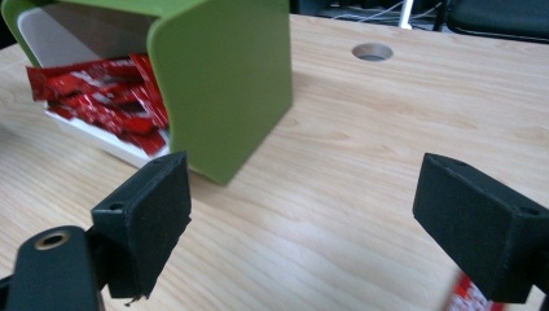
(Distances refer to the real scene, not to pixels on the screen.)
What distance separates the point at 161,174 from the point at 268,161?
0.16 meters

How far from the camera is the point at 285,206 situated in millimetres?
205

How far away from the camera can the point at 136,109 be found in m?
0.18

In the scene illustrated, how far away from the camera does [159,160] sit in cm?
8.6

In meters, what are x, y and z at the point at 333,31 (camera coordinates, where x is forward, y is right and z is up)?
(0.409, 0.087, 0.180)

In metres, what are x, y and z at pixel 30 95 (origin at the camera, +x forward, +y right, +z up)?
(0.348, -0.303, 0.075)

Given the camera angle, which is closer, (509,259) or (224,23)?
(509,259)

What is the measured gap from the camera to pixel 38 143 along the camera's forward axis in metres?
0.28

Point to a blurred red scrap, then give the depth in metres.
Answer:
[466,294], 0.155 metres

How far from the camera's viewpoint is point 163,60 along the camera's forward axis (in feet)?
0.44

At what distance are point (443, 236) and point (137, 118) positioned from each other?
0.540ft

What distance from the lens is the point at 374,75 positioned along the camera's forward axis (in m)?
0.32

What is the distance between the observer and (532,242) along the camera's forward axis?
61 millimetres

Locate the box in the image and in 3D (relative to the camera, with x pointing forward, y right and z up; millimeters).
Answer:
(220, 78), at (175, -33, 48)

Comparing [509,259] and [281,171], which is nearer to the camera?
[509,259]

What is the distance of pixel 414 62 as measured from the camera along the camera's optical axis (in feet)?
1.09

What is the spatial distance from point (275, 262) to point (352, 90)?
8.03 inches

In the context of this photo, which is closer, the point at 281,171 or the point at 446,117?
the point at 281,171

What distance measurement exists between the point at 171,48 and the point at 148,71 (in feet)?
0.17
